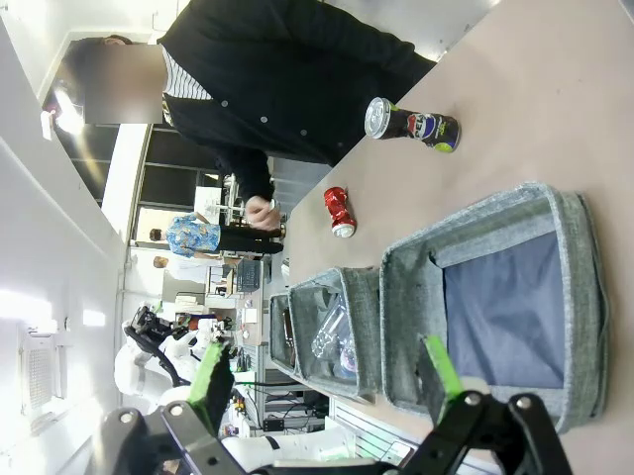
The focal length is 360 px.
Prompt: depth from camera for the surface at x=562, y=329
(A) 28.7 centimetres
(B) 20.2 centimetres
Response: A

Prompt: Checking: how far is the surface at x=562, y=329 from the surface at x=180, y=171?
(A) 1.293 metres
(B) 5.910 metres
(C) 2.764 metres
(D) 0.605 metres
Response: B

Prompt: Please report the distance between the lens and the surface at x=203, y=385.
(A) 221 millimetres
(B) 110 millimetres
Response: B

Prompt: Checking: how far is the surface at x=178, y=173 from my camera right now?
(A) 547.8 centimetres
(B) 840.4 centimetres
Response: A

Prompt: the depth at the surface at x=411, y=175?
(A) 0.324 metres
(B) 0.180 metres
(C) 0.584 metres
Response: C

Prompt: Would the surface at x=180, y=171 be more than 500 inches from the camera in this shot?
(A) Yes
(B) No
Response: B

